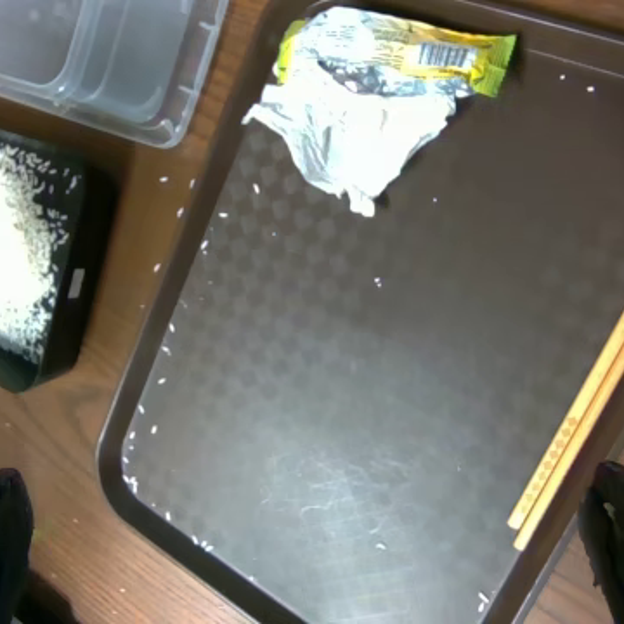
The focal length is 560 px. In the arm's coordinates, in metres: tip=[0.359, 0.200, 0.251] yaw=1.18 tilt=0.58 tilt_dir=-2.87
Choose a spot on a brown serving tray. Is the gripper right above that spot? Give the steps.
Brown serving tray: at (404, 399)
Spot straight below the gripper: (462, 377)
Error right in the picture ≈ -0.035 m
Error up in the picture ≈ -0.015 m
Picture right, in the arm's axes = (cos(yaw), sin(yaw)) = (cos(1.18), sin(1.18)) = (0.381, 0.925)
Picture up, in the arm's axes = (-sin(yaw), cos(yaw)) = (-0.925, 0.381)
Move = error right · picture right + error up · picture up = -0.035 · (0.381, 0.925) + (-0.015) · (-0.925, 0.381) = (0.001, -0.038) m
New position = tip + move = (0.359, 0.200) + (0.001, -0.038) = (0.360, 0.162) m
Distance to move = √(0.001² + (-0.038)²) = 0.038 m
Lined up (within 0.02 m)? 0.038 ≥ 0.02, so no
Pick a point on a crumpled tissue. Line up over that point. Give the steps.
Crumpled tissue: at (354, 136)
Spot straight below the gripper: (462, 377)
Error right in the picture ≈ -0.060 m
Error up in the picture ≈ 0.144 m
Picture right, in the arm's axes = (cos(yaw), sin(yaw)) = (cos(1.18), sin(1.18)) = (0.381, 0.925)
Picture up, in the arm's axes = (-sin(yaw), cos(yaw)) = (-0.925, 0.381)
Move = error right · picture right + error up · picture up = -0.060 · (0.381, 0.925) + 0.144 · (-0.925, 0.381) = (-0.156, -0.001) m
New position = tip + move = (0.359, 0.200) + (-0.156, -0.001) = (0.203, 0.199) m
Distance to move = √((-0.156)² + (-0.001)²) = 0.156 m
Lined up to begin with (within 0.02 m)? 0.156 ≥ 0.02, so no
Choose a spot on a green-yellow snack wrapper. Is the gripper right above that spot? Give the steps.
Green-yellow snack wrapper: at (403, 44)
Spot straight below the gripper: (462, 377)
Error right in the picture ≈ -0.028 m
Error up in the picture ≈ 0.188 m
Picture right, in the arm's axes = (cos(yaw), sin(yaw)) = (cos(1.18), sin(1.18)) = (0.381, 0.925)
Picture up, in the arm's axes = (-sin(yaw), cos(yaw)) = (-0.925, 0.381)
Move = error right · picture right + error up · picture up = -0.028 · (0.381, 0.925) + 0.188 · (-0.925, 0.381) = (-0.185, 0.046) m
New position = tip + move = (0.359, 0.200) + (-0.185, 0.046) = (0.174, 0.246) m
Distance to move = √((-0.185)² + 0.046²) = 0.191 m
Lined up (within 0.02 m)? 0.191 ≥ 0.02, so no
